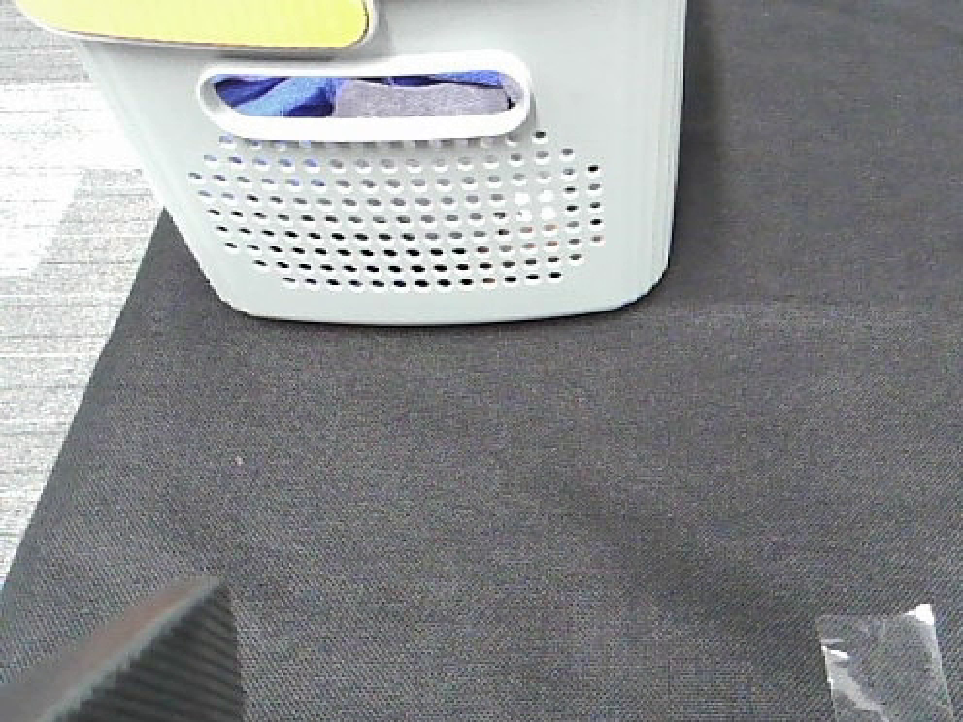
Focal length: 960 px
the 3d offset from hand to the towel seen at (410, 99) in hand frame
(A) right: 0.077 metres, up: 0.046 metres and forward: 0.295 metres (B) right: 0.077 metres, down: 0.046 metres and forward: 0.295 metres (C) left: 0.077 metres, down: 0.046 metres and forward: 0.295 metres (D) left: 0.077 metres, up: 0.046 metres and forward: 0.295 metres

D

